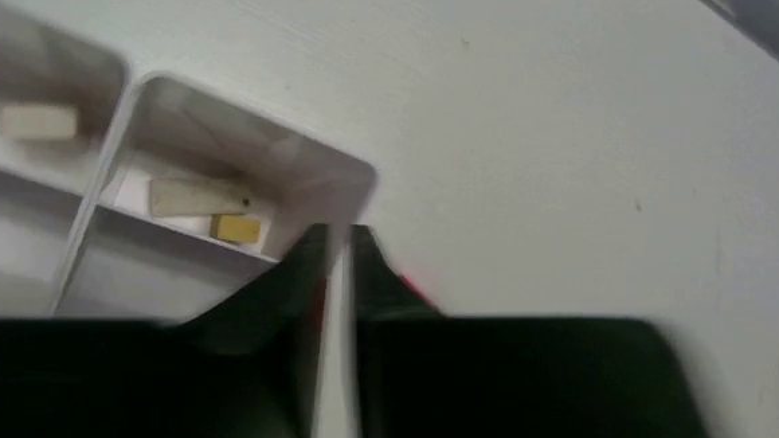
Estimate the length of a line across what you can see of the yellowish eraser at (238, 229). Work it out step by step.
Real size ~ 2.8 cm
Edge pixels: (210, 229), (259, 229)
Size in the image = 259 - 210 = 49 px
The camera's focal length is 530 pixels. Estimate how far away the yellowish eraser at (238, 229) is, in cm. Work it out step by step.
Distance from the camera = focal length * real size / size in the image = 530 * 2.8 / 49 = 30.3 cm
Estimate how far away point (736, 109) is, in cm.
50.3
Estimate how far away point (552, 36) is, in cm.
42.5
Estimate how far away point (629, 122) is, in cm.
44.8
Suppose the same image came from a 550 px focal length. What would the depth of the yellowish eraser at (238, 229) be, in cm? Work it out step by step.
Distance from the camera = focal length * real size / size in the image = 550 * 2.8 / 49 = 31.4 cm
